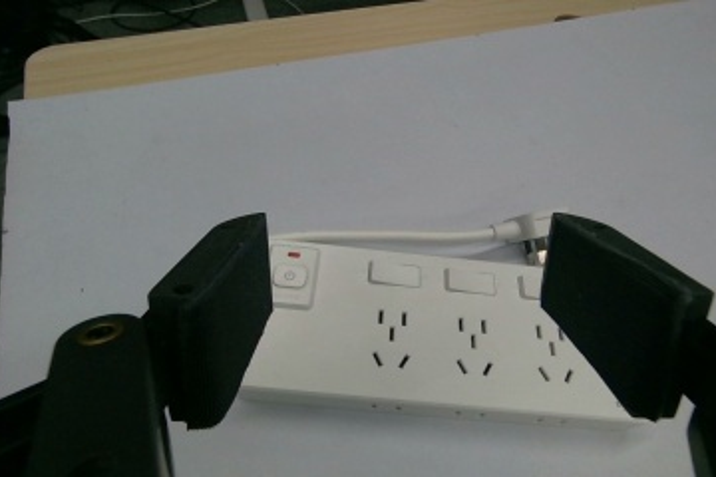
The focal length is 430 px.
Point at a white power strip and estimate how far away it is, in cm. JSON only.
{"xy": [406, 332], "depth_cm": 23.0}
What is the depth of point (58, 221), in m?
0.271
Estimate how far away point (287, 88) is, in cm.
35.6
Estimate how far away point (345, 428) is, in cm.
22.5
